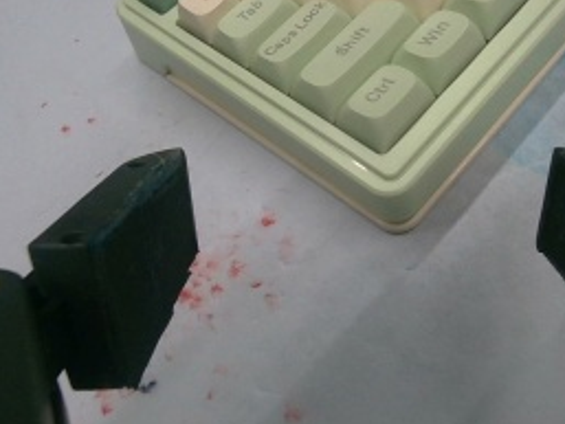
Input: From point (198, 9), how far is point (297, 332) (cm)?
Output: About 11 centimeters.
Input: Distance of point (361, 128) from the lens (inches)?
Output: Roughly 5 inches.
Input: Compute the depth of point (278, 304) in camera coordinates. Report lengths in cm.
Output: Roughly 14 centimeters.
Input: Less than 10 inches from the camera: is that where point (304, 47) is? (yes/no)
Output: Yes
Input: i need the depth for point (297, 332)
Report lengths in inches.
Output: Somewhere near 5 inches.
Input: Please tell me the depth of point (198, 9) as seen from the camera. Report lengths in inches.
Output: 6 inches from the camera.
